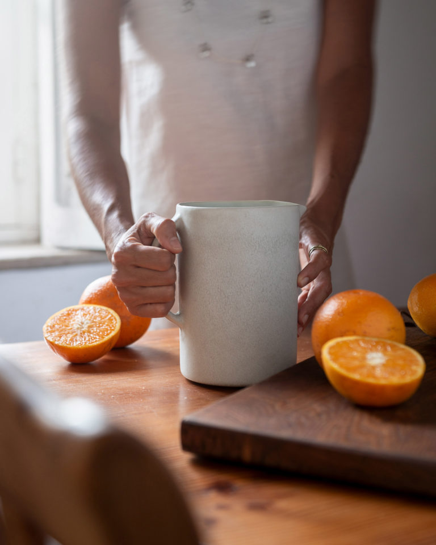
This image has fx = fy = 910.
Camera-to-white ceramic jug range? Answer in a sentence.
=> The white ceramic jug lies at roughly 32.4 in from the camera.
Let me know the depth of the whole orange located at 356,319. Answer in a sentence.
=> Along the camera's viewing axis, the whole orange located at 356,319 is 32.2 in out.
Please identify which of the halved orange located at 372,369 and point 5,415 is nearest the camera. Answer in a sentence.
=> Out of the halved orange located at 372,369 and point 5,415, closest to the camera is point 5,415.
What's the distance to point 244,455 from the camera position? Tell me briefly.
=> The distance between the lens and point 244,455 is 27.2 in.
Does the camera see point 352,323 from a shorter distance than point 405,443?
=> No
